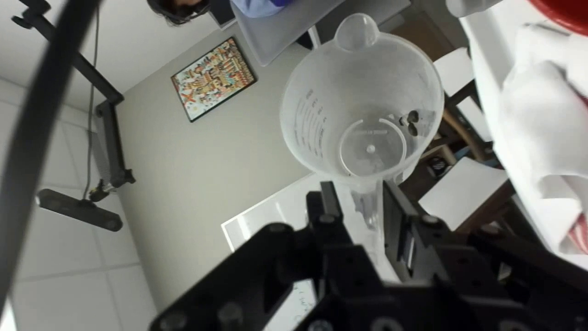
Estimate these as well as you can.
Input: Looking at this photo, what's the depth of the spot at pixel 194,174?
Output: 3212 mm
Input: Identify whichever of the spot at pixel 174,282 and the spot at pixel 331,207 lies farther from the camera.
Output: the spot at pixel 174,282
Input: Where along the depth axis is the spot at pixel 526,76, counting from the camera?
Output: 349 mm
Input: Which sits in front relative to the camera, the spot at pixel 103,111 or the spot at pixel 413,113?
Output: the spot at pixel 413,113
